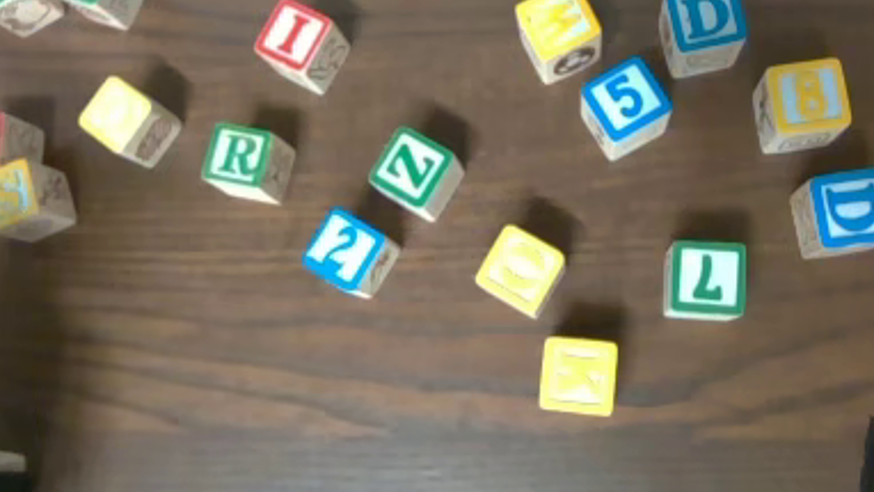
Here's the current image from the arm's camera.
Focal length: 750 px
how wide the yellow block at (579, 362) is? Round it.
3 cm
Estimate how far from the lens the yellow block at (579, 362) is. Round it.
31 cm
